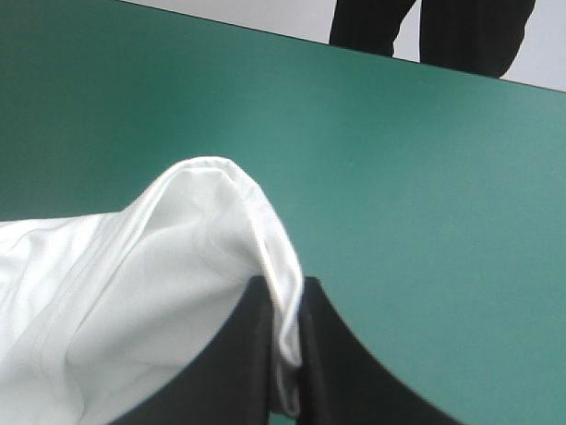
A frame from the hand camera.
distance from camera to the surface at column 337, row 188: 418 mm
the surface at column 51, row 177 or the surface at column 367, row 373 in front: The surface at column 367, row 373
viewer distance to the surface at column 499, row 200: 416 mm
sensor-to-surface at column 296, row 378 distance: 101 mm
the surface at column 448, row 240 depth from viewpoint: 397 mm
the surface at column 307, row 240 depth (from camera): 392 mm
